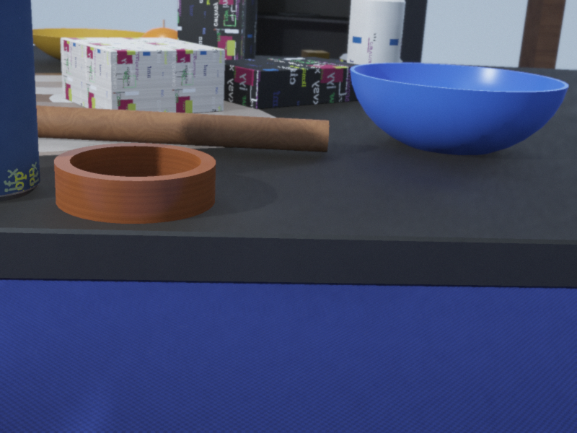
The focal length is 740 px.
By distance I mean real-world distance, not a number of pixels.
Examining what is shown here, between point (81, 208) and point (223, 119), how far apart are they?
195mm

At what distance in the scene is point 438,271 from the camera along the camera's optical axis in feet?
1.356

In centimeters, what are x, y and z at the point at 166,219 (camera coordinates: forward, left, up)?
(40.9, 6.7, -0.1)

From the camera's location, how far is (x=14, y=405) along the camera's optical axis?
5.101 ft

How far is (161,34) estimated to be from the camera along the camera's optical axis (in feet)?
3.066

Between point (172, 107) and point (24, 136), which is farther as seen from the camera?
point (172, 107)

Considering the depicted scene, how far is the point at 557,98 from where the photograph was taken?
0.580m

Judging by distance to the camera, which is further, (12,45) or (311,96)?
(311,96)

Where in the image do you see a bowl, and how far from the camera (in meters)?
[456,109], 0.555 meters

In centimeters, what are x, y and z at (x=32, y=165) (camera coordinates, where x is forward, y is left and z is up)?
(43.9, 15.1, 3.0)

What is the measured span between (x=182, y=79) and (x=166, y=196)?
327 mm

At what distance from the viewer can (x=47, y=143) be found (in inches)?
22.52

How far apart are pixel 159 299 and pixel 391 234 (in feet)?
5.731

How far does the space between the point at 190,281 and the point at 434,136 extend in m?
0.263

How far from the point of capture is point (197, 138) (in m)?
0.575

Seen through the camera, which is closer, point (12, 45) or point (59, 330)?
point (12, 45)

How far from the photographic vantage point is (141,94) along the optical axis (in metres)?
0.686

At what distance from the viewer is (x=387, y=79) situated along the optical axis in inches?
27.52
